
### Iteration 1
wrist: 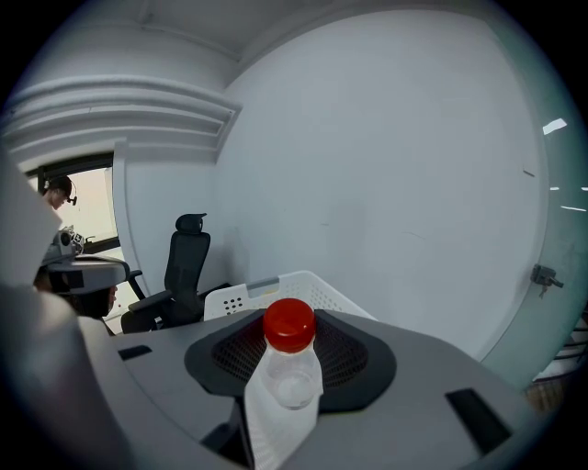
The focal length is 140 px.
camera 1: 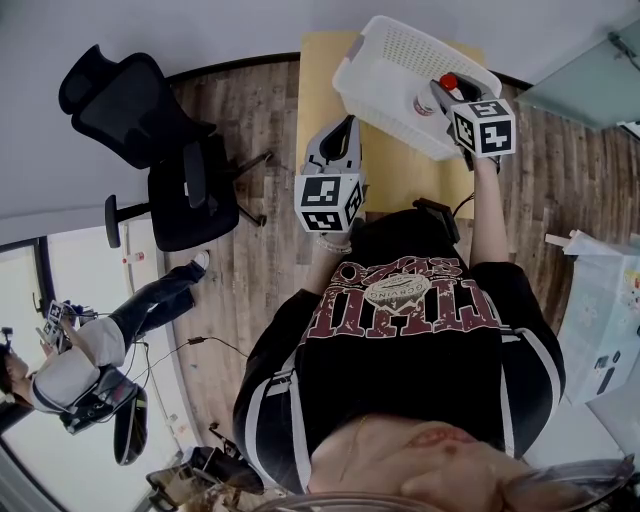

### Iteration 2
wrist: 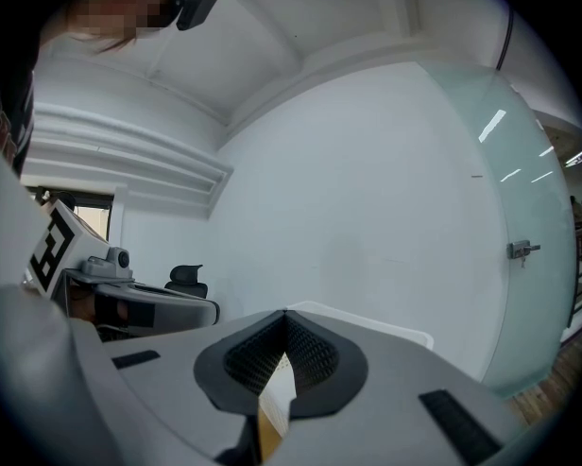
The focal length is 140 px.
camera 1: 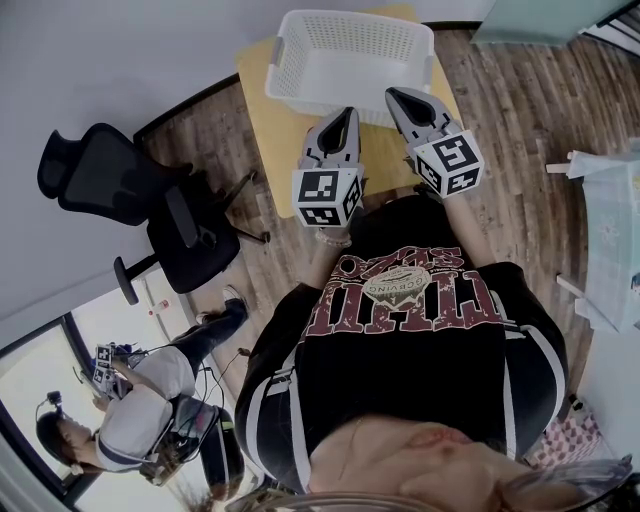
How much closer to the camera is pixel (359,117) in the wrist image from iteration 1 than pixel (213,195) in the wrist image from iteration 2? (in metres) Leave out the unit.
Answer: 1.025
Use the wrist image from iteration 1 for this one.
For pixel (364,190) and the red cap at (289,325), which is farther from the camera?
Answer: pixel (364,190)
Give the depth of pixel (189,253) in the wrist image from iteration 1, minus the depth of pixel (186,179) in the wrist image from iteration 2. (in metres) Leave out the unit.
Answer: -0.452
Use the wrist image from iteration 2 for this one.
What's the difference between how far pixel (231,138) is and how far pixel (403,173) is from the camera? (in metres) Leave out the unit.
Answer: 0.818
